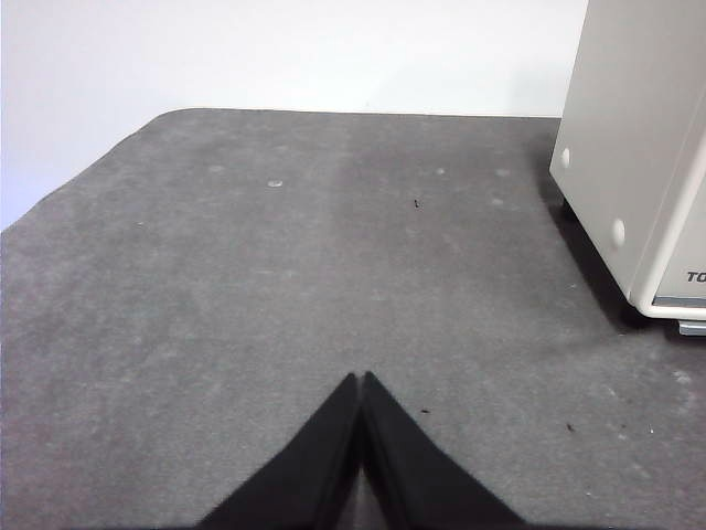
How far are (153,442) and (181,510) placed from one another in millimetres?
42

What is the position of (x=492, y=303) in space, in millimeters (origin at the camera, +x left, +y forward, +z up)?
(-90, 343, -26)

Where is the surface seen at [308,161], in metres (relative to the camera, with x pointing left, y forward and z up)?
(0.059, 0.555, 0.115)

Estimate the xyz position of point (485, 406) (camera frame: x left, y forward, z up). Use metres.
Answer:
(-0.066, 0.268, -0.075)

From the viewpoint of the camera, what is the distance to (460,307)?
13.36 inches

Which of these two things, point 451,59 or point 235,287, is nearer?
point 235,287

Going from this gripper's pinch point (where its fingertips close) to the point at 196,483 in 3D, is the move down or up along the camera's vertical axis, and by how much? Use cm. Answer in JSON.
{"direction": "down", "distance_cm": 6.9}

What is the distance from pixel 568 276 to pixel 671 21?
17.5 centimetres

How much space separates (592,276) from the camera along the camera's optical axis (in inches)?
14.62

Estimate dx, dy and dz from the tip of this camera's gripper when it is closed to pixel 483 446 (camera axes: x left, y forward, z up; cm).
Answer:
(-5.9, 12.4, -5.9)

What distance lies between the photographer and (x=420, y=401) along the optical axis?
0.888 ft

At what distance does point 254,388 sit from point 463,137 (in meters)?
0.453

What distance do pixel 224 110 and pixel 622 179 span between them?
55.5 centimetres

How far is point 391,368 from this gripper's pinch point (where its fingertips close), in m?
0.171

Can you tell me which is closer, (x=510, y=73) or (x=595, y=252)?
(x=595, y=252)

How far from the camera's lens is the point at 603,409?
0.268 meters

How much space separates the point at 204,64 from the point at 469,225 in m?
0.445

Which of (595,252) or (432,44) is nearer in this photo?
(595,252)

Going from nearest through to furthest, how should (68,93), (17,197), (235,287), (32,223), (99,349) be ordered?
(99,349), (235,287), (32,223), (68,93), (17,197)

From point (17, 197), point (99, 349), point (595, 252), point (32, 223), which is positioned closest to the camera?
point (99, 349)

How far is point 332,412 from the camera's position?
100 mm

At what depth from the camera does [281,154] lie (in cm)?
57.3

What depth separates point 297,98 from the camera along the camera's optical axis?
0.686 meters

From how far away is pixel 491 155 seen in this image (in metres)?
0.576

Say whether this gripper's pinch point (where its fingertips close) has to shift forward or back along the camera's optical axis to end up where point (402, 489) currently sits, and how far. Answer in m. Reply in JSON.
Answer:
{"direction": "back", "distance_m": 0.051}

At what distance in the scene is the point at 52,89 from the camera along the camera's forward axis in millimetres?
691

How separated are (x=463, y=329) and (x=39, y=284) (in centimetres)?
29.7
